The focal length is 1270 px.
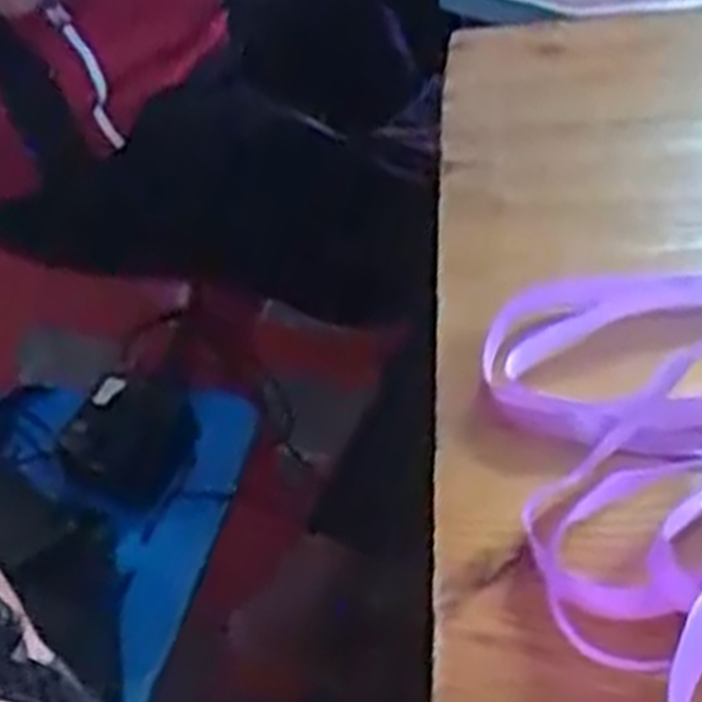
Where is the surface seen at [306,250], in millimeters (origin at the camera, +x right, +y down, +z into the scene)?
(-38, -87, 1136)

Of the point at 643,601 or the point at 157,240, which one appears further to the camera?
the point at 157,240

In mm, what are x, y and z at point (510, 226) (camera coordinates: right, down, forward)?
(62, -48, 493)

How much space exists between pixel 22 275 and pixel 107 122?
0.205 meters

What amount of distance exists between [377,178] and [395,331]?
0.437 ft

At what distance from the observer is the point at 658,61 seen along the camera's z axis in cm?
57.8

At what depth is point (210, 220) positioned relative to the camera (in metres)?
1.149

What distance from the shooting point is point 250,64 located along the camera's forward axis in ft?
4.015

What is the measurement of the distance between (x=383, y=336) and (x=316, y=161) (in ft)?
0.529

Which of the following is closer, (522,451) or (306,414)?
(522,451)

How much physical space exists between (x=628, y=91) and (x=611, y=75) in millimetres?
19

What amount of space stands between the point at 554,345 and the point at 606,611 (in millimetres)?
120

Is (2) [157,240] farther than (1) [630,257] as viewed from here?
Yes

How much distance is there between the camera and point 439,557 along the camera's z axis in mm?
325

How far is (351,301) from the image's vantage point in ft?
3.732

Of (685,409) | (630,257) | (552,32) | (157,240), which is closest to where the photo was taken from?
(685,409)

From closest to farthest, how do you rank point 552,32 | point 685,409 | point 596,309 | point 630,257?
point 685,409
point 596,309
point 630,257
point 552,32

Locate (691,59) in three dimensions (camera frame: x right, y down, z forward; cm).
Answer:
(15.5, -13.3, 57.9)

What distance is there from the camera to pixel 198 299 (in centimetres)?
120.0

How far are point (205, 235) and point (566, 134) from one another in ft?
2.214

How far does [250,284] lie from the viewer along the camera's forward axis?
1.199 metres

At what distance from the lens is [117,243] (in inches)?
44.03

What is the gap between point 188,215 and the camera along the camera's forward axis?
1.114 meters
